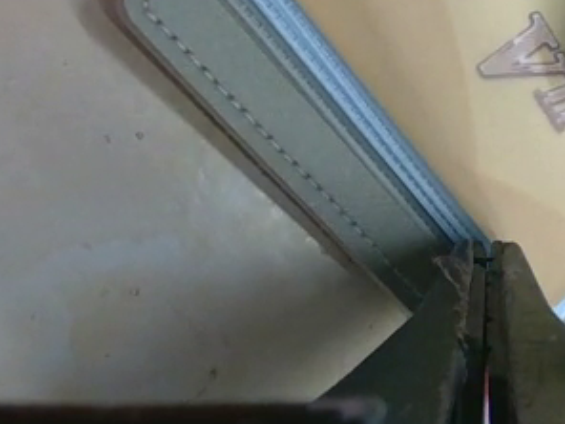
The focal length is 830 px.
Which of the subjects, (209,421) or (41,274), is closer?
(209,421)

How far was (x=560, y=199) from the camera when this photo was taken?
14.6cm

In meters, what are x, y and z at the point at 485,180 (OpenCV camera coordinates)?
(0.036, -0.005, 0.142)

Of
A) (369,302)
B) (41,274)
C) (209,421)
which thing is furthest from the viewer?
(369,302)

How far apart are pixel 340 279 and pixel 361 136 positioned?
0.03m

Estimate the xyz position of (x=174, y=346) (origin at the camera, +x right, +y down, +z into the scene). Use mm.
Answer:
(-15, 20, 134)

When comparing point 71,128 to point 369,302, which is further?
point 369,302

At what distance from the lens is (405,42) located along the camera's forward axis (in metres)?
0.13

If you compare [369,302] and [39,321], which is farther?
[369,302]

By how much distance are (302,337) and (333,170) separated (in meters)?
0.03

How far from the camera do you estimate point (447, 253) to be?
0.479 feet

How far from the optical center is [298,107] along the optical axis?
13.3cm

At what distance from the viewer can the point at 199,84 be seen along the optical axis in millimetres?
129

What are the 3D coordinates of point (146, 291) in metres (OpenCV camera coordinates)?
(-0.019, 0.011, 0.131)

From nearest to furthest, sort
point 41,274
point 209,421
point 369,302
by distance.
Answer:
point 209,421, point 41,274, point 369,302

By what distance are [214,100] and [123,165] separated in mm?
16

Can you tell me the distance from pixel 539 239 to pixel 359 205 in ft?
0.12

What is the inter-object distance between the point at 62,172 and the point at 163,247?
18mm

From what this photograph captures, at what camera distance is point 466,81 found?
5.32 inches

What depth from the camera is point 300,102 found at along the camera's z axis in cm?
13.3

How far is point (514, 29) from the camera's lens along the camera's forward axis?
0.13 m

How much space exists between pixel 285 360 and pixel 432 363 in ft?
0.17

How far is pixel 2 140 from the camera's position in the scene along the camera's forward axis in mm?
123
